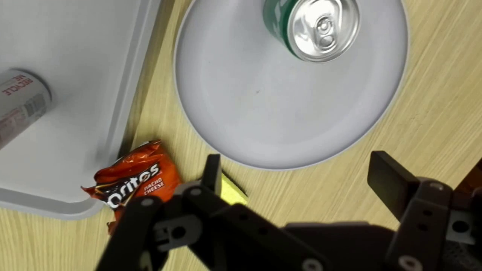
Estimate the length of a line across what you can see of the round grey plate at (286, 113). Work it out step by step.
Physical span ≈ 26.4 cm
Opposite edges: (176, 85), (398, 85)
Span in pixels = 398 − 176 = 222 px
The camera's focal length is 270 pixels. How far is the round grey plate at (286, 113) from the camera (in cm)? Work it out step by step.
Distance = focal length × physical span ÷ span in pixels = 270 × 26.4 ÷ 222 = 32.1 cm
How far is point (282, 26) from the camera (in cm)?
20.2
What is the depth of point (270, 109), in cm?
34.5
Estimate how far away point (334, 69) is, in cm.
32.5
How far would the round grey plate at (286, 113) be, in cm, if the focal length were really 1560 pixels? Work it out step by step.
Distance = focal length × physical span ÷ span in pixels = 1560 × 26.4 ÷ 222 = 185.5 cm
